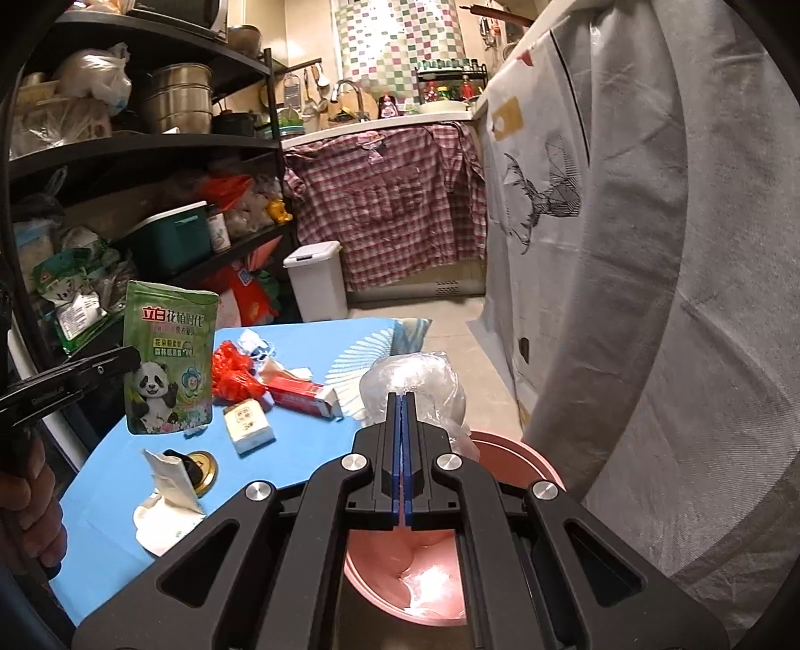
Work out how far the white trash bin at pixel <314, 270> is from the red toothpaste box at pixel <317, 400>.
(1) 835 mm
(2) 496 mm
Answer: 1
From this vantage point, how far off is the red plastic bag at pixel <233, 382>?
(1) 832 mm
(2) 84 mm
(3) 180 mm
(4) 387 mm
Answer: 4
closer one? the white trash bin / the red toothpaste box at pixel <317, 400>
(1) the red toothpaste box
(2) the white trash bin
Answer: 1
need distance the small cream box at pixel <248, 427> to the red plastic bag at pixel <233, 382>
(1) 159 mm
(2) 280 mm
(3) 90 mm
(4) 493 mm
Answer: 3
